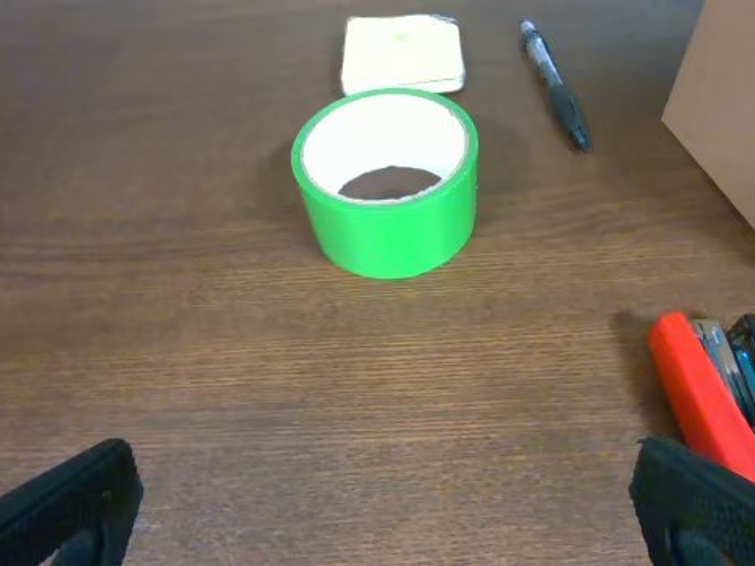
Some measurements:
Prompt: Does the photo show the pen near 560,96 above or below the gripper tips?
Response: Above

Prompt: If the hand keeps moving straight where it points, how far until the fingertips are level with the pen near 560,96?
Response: 10.5 inches

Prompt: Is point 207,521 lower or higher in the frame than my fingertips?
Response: Lower

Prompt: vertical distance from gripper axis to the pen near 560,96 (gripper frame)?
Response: Up by 1.5 inches

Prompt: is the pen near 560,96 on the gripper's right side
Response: Yes

